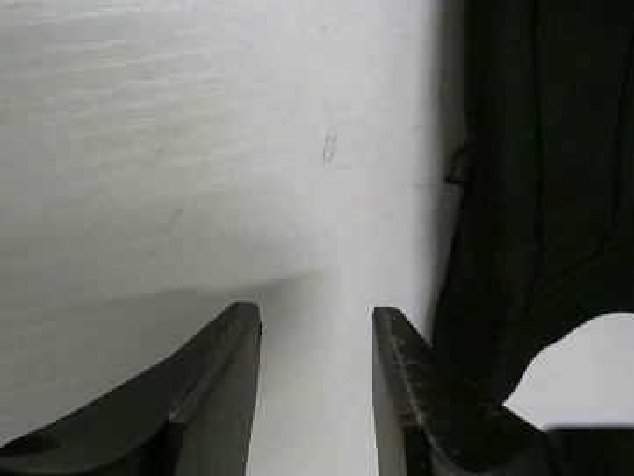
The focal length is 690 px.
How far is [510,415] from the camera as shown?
8.7cm

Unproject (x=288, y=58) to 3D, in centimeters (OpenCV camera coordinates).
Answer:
(-0.6, -3.9, 14.9)

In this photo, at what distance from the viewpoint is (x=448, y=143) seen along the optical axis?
0.183 metres

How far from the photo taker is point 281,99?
0.502 ft

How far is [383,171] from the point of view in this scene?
0.578 ft

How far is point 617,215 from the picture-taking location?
218 mm

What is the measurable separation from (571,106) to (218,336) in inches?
4.90

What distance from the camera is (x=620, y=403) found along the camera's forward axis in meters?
0.296

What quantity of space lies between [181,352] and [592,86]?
142 mm

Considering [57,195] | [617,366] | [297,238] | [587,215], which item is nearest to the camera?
[57,195]

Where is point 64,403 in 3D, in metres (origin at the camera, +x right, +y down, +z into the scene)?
(-0.058, 0.038, 0.159)

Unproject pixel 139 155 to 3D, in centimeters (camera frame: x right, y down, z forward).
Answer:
(-3.6, -1.7, 14.2)

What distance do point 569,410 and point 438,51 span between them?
175 millimetres

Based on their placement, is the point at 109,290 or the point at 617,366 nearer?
the point at 109,290

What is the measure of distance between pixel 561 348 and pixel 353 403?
9.1cm

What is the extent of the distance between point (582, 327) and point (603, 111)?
0.091 m

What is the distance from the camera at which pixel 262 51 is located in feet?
0.478

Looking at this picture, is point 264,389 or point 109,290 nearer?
point 109,290

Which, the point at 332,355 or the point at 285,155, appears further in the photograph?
the point at 332,355

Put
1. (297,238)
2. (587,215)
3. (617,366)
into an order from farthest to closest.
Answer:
(617,366) → (587,215) → (297,238)

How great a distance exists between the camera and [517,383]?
9.09 inches

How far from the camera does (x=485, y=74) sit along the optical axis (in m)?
0.166

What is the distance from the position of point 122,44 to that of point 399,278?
10.0 cm
